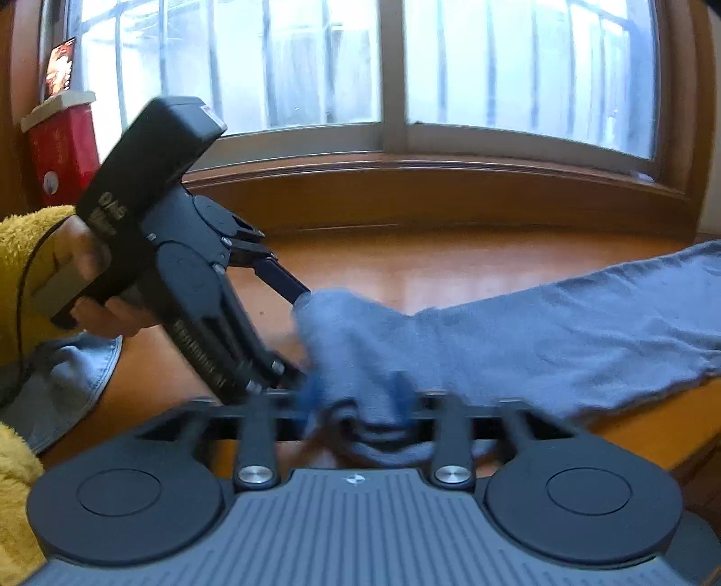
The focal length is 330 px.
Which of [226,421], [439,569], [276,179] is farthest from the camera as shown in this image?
[276,179]

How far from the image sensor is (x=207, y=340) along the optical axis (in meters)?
0.14

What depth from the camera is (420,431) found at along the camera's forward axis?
0.08 metres

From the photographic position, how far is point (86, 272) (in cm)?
13.6

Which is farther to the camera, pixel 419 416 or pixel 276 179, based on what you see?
pixel 276 179

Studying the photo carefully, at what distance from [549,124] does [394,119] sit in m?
0.33

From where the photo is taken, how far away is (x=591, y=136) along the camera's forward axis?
1.691 ft

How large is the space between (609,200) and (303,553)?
0.68 meters

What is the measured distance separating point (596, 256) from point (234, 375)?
20.54 inches

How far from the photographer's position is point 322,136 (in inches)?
19.93

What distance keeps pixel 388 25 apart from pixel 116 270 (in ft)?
1.71

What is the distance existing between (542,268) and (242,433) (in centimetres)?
42.9

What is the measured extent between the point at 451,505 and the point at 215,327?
0.433ft

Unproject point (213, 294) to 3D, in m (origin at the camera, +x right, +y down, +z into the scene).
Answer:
(-0.069, 0.000, 0.155)

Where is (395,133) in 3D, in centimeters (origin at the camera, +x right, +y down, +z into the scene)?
(7.1, -26.5, 49.8)

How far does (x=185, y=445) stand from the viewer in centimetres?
6.0

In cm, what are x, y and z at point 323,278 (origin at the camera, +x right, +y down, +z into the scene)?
(-3.4, -1.9, 38.5)

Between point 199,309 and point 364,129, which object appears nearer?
point 199,309

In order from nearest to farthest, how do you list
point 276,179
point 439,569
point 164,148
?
point 439,569 < point 164,148 < point 276,179

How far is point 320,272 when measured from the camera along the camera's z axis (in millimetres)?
396

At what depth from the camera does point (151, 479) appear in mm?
47

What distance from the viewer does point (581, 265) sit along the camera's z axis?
393mm

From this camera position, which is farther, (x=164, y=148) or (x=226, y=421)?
(x=164, y=148)
